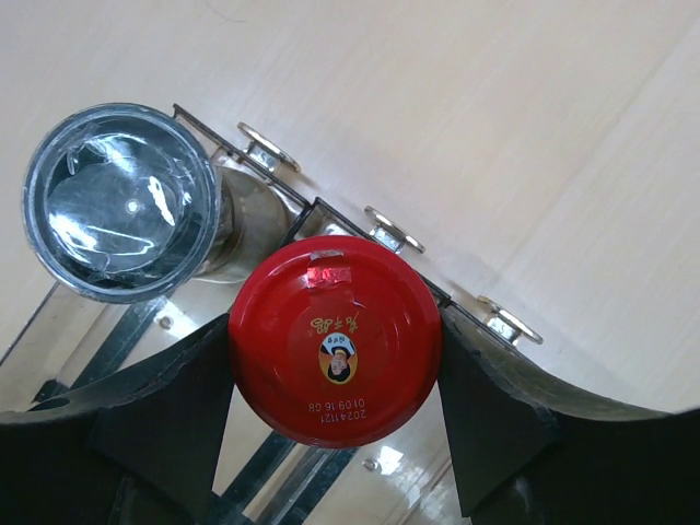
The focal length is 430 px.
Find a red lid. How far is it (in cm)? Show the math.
Pixel: (334, 325)
Opposite edges: (335, 236), (335, 446)
Apparent span = 446 - 236 = 210 px
Actual span ≈ 6.5 cm
Distance from the camera = focal length × actual span / apparent span = 430 × 6.5 / 210 = 13.3 cm
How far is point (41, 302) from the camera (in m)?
0.269
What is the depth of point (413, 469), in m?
0.271
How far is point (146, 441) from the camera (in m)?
0.079
